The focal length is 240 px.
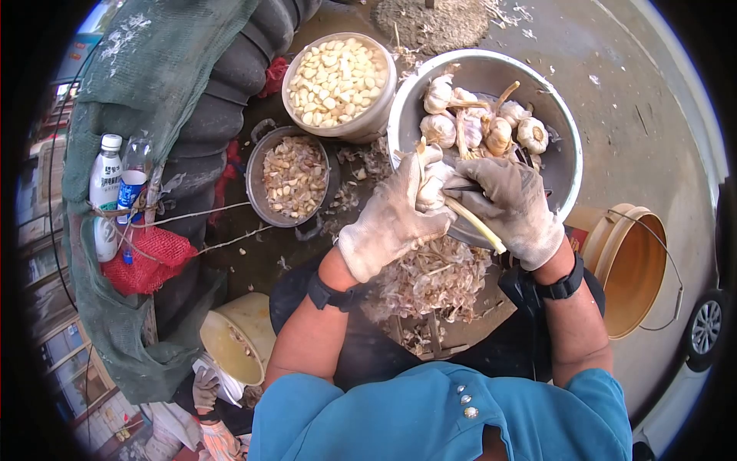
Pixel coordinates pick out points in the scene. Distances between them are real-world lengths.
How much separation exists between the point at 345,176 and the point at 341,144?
0.10m

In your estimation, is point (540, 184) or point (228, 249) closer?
point (540, 184)

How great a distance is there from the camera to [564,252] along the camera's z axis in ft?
0.62

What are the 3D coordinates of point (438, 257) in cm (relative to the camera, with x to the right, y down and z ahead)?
(16.7, 5.8, 61.4)

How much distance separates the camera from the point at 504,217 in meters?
0.19

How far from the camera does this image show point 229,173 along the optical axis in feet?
2.50

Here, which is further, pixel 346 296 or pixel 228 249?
pixel 228 249

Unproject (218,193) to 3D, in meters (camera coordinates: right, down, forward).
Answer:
(-0.610, -0.160, 0.754)

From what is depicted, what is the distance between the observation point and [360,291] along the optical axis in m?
0.26

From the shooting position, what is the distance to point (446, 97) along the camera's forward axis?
305 millimetres

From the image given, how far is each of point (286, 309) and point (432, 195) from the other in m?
0.24

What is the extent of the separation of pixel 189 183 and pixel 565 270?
666mm

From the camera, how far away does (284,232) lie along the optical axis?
0.81 meters

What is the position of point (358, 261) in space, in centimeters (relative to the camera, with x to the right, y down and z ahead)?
(-1.8, 2.5, 22.9)

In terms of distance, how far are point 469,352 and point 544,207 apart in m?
0.33

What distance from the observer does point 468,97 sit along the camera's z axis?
0.31 meters

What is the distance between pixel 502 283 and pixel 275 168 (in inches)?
26.43

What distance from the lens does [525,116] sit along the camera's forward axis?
29.4 cm

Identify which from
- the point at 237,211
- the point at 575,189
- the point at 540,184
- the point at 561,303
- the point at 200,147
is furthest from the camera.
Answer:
the point at 237,211

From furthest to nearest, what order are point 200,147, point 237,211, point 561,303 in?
point 237,211
point 200,147
point 561,303

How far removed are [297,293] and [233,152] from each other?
721 mm

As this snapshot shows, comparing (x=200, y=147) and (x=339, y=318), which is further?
(x=200, y=147)

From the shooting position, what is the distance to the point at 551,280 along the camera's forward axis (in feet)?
0.64
